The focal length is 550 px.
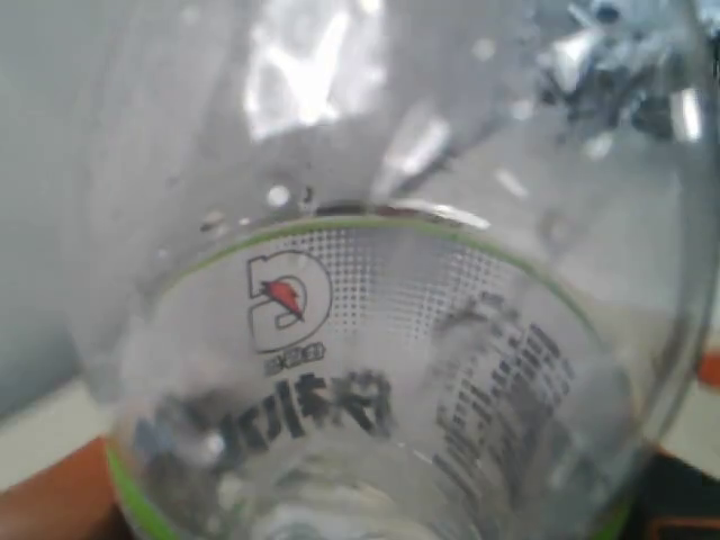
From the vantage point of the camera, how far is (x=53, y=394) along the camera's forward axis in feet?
1.972

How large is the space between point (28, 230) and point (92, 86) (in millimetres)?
162

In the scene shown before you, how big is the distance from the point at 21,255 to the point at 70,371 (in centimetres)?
17.0

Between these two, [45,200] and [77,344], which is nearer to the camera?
[45,200]

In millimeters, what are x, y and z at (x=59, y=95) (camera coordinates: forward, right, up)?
(557, -298, 149)

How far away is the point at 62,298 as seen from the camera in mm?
627

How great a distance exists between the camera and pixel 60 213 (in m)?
0.594

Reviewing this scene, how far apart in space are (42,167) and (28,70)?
0.094 metres

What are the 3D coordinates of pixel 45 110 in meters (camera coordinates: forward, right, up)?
(0.551, -0.307, 0.132)

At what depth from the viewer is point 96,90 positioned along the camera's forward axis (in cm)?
58.9

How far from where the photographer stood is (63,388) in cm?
60.8

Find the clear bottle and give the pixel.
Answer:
(383, 339)

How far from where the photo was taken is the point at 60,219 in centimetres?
59.6

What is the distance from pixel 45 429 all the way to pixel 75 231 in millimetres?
207

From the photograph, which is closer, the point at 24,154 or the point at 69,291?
the point at 24,154

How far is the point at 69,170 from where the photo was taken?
588mm

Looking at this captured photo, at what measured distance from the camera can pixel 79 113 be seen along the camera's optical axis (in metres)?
0.580
